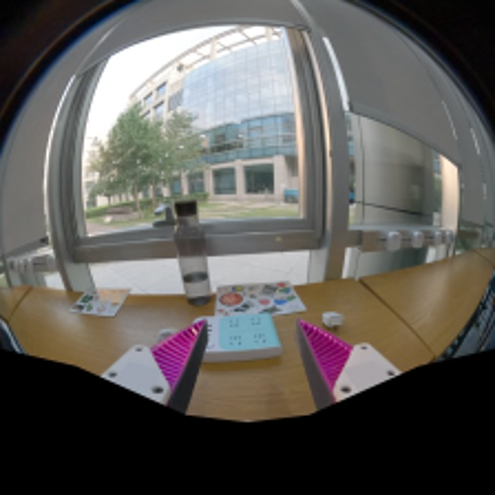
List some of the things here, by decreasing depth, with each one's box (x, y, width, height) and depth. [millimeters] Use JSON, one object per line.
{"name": "sticker sheet", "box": [217, 281, 90, 35], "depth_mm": 480}
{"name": "sticker sheet", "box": [71, 287, 59, 29], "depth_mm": 432}
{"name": "clear water bottle", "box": [175, 201, 37, 104], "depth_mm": 407}
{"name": "white blue power strip", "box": [194, 314, 89, 48], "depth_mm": 312}

